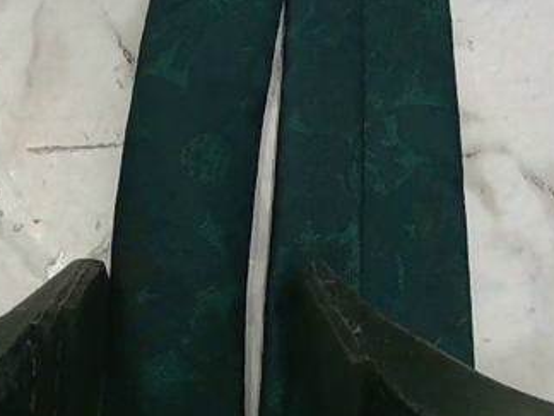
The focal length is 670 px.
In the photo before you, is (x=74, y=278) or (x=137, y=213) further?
(x=137, y=213)

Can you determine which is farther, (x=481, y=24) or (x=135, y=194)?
(x=481, y=24)

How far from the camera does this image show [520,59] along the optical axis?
17.2 centimetres

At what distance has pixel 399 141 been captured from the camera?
159 mm

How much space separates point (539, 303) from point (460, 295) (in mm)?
19

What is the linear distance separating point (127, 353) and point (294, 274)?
0.041 meters

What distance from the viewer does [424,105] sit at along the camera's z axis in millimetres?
163

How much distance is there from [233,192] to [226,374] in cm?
4.0

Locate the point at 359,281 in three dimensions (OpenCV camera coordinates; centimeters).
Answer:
(1.8, 1.6, 15.1)

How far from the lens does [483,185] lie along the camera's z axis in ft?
0.538

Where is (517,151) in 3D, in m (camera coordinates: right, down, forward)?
(0.058, -0.014, 0.166)

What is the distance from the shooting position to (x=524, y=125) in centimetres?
16.8

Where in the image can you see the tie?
(195, 120)

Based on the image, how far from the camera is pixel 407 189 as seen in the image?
0.516ft

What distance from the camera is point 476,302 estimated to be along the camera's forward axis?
15.8 cm

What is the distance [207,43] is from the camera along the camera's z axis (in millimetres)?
160

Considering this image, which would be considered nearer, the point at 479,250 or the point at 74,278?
the point at 74,278

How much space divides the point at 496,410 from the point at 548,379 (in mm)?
96
